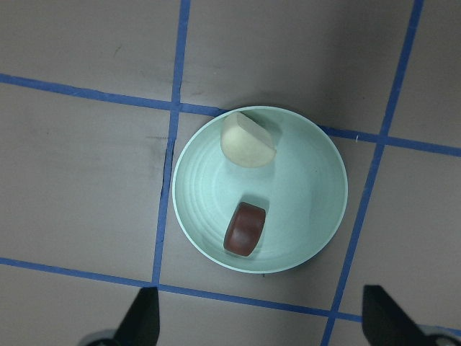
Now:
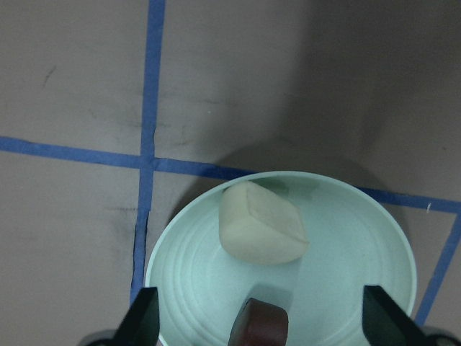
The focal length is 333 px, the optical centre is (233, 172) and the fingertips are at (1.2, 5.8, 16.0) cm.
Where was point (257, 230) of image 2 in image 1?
[243, 136]
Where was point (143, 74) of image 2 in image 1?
[175, 49]
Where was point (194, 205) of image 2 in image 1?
[204, 128]
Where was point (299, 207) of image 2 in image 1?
[271, 134]
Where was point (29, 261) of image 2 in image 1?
[94, 175]
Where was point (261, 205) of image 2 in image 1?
[246, 124]
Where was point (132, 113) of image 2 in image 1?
[167, 74]
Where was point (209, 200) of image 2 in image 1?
[214, 129]
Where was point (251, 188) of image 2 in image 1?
[240, 115]
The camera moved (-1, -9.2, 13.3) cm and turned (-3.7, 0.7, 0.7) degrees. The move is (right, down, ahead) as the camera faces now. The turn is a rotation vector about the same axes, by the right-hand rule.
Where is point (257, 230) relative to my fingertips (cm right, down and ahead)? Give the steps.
Match in image 1: (243, 136)
Lens distortion: small
Without the rotation = (243, 136) rotated by (3.7, -0.7, -0.7) degrees = (238, 114)
Shift in y = 114 - 230 = -116 px
Pixels from centre = 114 - 172 = -58 px
Depth = (focal length * move down - pixels from centre * move ahead) / shift = (333 * (-9.2) - (-58) * 13.3) / (-116) = (-3063.6 - (-771.4)) / (-116) = -2292.2 / (-116) = 19.8 cm
Right of the camera = (x - centre x) * depth / focal length = (257 - 233) * 19.8 / 333 = 1.4 cm
Down from the camera = (y - centre y) * depth / focal length = (230 - 172) * 19.8 / 333 = 3.4 cm
From the fingertips = (right, down, depth) - fingertips = (1.4, 3.4, 19.8) - (1.2, 5.8, 16.0) = (0.2, -2.4, 3.8) cm
Would closing now pinch that exact spot? no
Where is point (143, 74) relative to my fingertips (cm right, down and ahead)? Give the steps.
Match in image 1: (175, 49)
Lens distortion: small
Without the rotation = (175, 49) rotated by (3.7, -0.7, -0.7) degrees = (168, 24)
Shift in y = 24 - 74 = -50 px
Pixels from centre = 24 - 172 = -148 px
Depth = (focal length * move down - pixels from centre * move ahead) / shift = (333 * (-9.2) - (-148) * 13.3) / (-50) = (-3063.6 - (-1968.4)) / (-50) = -1095.2 / (-50) = 21.9 cm
Right of the camera = (x - centre x) * depth / focal length = (143 - 233) * 21.9 / 333 = -5.9 cm
Down from the camera = (y - centre y) * depth / focal length = (74 - 172) * 21.9 / 333 = -6.4 cm
From the fingertips = (right, down, depth) - fingertips = (-5.9, -6.4, 21.9) - (1.2, 5.8, 16.0) = (-7.1, -12.2, 5.9) cm
Would closing now pinch that exact spot? no
